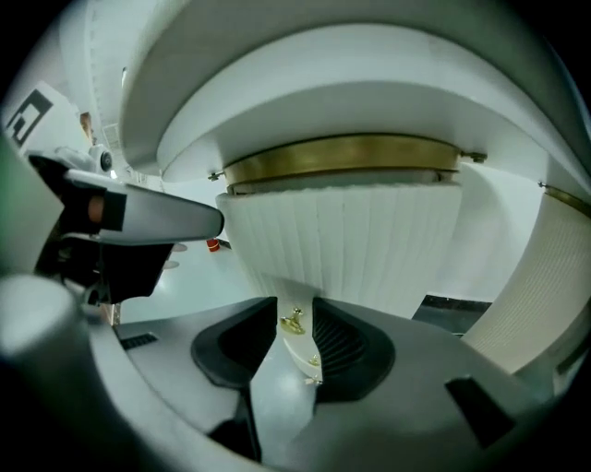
- the spot at pixel [294, 267] rearward offset from the spot at pixel [185, 232] (inches): 1
- camera depth of the spot at pixel [396, 223] (inches): 3
- the spot at pixel [350, 277] ↔ the spot at pixel [185, 232] distance (inches): 4
- range to the spot at pixel [350, 277] (inches): 4
- the spot at pixel [295, 277] depth (from camera) (inches): 4
- camera-to-spot at pixel [377, 239] distance (inches): 3
- Distance (the spot at pixel [338, 322], the spot at pixel [396, 223]) (inches): 3
